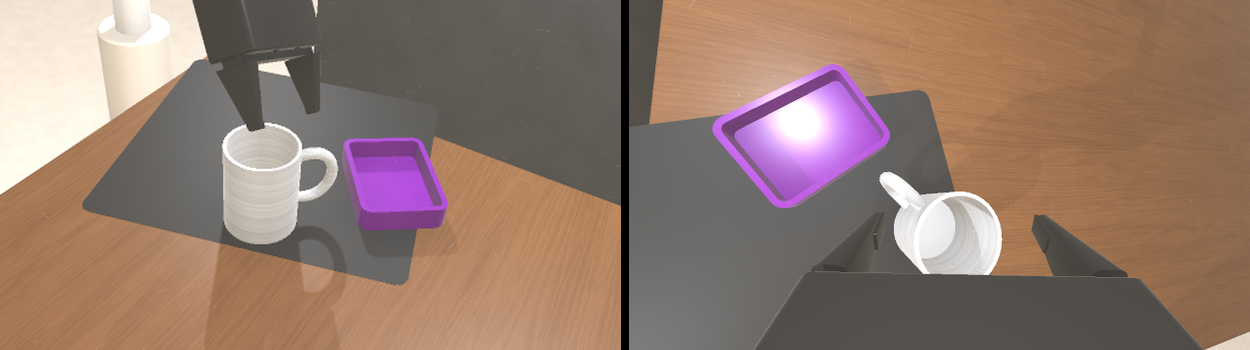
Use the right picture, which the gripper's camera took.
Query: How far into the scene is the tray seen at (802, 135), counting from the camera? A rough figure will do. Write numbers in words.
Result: two hundred eleven millimetres
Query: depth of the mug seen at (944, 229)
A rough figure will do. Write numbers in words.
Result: two hundred forty-six millimetres
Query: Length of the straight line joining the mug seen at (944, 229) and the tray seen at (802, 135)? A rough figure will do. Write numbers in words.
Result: one hundred sixty-one millimetres
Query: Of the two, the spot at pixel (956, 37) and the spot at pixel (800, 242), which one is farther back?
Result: the spot at pixel (956, 37)
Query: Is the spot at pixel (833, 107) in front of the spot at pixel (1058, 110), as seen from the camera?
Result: yes
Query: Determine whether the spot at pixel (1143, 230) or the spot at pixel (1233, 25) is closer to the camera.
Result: the spot at pixel (1143, 230)
